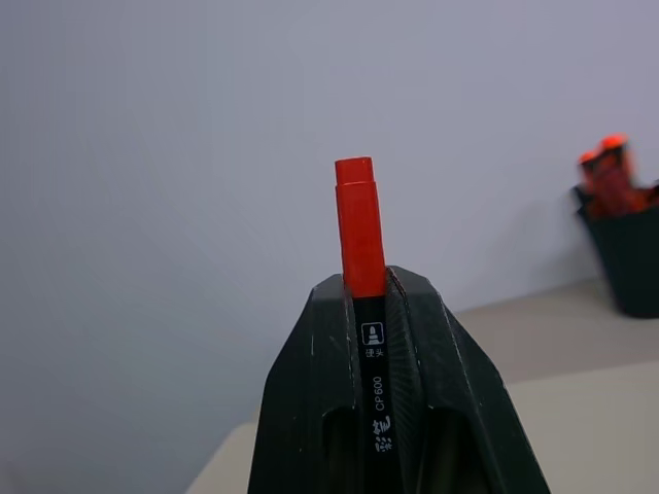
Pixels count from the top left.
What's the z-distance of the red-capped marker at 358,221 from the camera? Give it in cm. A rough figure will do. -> About 10 cm
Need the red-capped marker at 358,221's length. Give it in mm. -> About 34 mm
